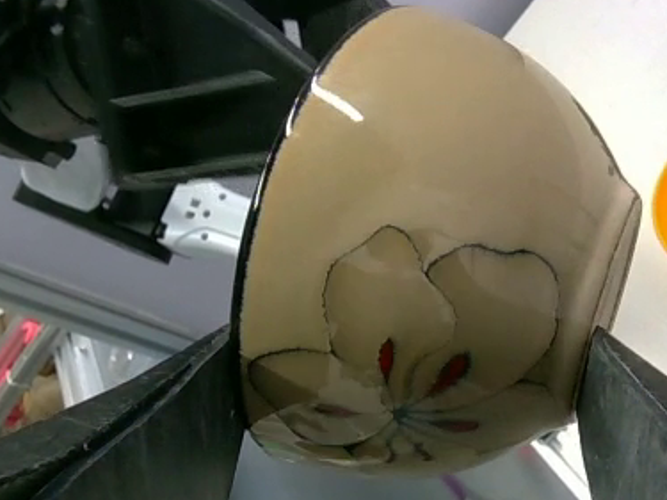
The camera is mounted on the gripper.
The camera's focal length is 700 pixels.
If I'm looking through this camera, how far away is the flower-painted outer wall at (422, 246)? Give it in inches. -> 4.7 in.
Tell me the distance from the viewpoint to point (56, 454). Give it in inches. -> 3.4 in.
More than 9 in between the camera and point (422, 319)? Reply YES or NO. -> NO.
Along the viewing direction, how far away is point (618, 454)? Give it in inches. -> 4.2 in.
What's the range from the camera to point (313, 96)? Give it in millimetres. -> 125 mm.
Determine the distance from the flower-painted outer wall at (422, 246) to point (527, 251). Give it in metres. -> 0.020 m.
